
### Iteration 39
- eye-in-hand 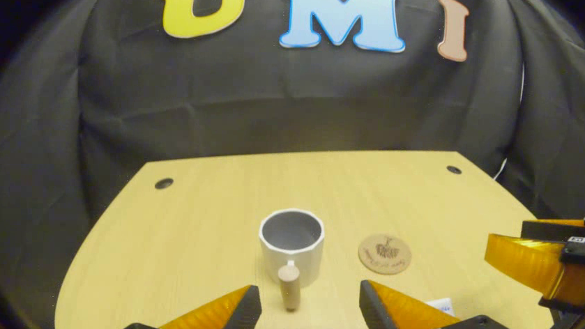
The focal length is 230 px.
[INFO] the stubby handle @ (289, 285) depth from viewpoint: 0.189m
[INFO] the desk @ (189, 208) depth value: 0.446m
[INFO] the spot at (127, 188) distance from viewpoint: 0.526m

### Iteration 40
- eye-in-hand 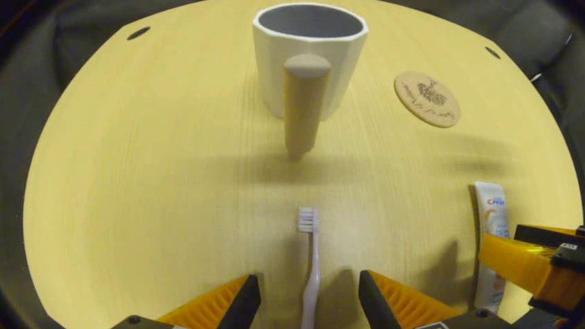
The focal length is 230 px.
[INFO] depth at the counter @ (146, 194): 0.167m
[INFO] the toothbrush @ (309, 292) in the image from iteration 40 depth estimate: 0.131m
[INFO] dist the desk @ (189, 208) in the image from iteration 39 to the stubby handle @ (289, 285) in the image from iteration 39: 0.343m
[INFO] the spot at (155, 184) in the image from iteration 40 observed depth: 0.171m
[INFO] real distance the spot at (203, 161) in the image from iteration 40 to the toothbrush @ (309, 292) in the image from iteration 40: 0.145m
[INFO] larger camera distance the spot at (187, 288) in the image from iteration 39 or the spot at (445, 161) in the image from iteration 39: The spot at (445, 161) in the image from iteration 39
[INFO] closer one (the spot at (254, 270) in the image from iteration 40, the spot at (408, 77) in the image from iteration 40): The spot at (254, 270) in the image from iteration 40
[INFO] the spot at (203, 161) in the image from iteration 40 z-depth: 0.181m
